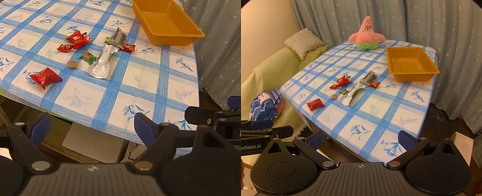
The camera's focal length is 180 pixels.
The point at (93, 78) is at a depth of 0.415 m.
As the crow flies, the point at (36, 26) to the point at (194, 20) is 1.007 m.
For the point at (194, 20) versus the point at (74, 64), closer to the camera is the point at (74, 64).
